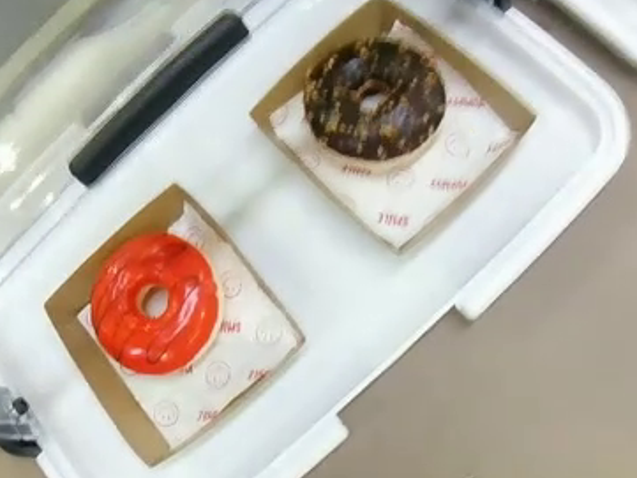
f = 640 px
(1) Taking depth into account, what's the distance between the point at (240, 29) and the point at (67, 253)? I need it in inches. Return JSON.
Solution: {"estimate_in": 10.5}
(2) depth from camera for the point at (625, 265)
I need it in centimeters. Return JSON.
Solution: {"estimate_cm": 39.4}
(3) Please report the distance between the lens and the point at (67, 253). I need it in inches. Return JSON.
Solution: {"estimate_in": 17.7}
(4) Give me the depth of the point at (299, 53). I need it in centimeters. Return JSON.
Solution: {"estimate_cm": 45.6}
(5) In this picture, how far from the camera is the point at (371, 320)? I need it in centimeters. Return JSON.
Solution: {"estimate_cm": 40.0}
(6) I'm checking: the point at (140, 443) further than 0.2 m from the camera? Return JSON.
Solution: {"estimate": true}
